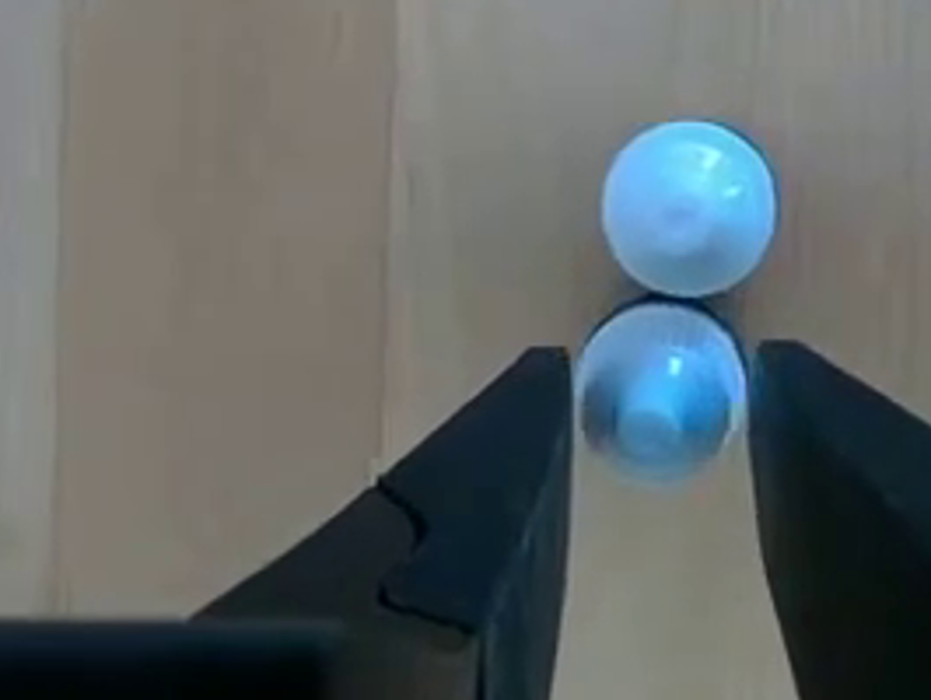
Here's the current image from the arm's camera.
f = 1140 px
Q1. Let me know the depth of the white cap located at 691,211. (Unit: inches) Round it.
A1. 5 inches

